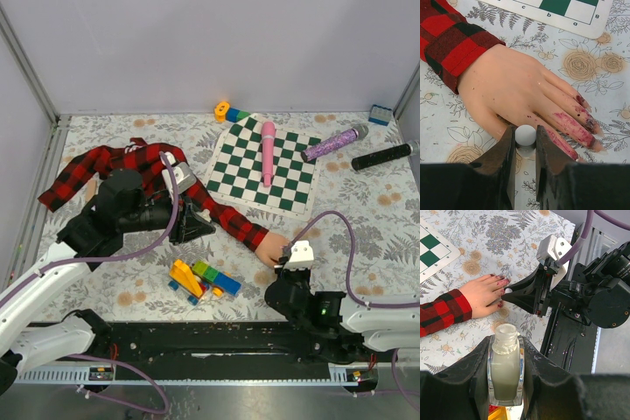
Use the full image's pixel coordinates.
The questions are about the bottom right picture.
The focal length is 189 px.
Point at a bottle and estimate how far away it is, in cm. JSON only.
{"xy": [505, 378], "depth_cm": 10.6}
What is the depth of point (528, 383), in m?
0.090
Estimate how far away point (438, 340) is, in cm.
39.1
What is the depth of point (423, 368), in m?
0.363
